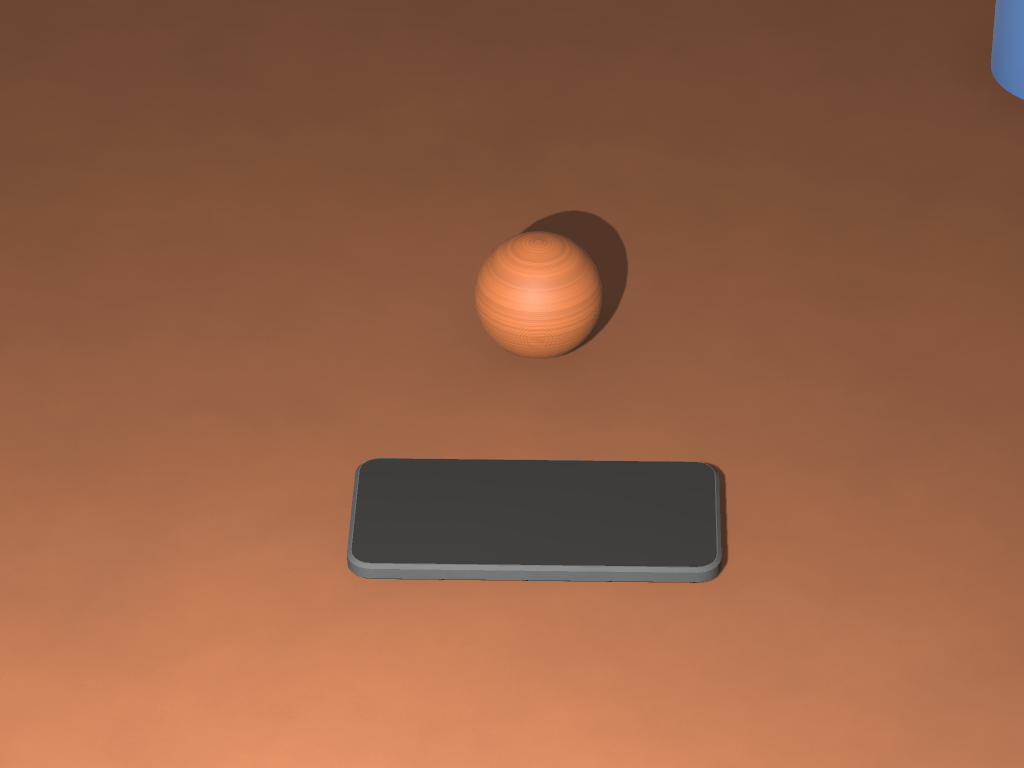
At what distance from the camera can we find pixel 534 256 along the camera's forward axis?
158.4 centimetres

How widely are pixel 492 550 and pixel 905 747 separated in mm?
196

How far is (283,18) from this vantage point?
1.860 meters

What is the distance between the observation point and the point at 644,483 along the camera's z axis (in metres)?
1.530

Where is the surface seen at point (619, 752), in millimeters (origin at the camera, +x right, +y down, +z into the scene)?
(42, 143, 1406)

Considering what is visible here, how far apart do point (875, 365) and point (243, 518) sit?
0.966 feet

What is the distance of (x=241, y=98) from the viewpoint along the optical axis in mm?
1797

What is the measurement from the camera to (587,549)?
1.494 meters

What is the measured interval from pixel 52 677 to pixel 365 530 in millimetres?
148

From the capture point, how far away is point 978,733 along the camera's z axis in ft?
4.636

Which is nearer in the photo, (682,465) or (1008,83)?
(682,465)

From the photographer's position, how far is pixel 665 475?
5.033ft

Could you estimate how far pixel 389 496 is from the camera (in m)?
1.524

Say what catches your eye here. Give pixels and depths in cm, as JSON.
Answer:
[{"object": "ball", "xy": [538, 295], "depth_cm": 157.9}]

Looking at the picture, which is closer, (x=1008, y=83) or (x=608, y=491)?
(x=608, y=491)

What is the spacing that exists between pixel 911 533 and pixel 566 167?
0.317m

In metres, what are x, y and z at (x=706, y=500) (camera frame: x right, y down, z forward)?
(0.081, 0.049, 1.520)

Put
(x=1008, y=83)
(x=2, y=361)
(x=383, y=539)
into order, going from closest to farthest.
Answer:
(x=383, y=539), (x=2, y=361), (x=1008, y=83)
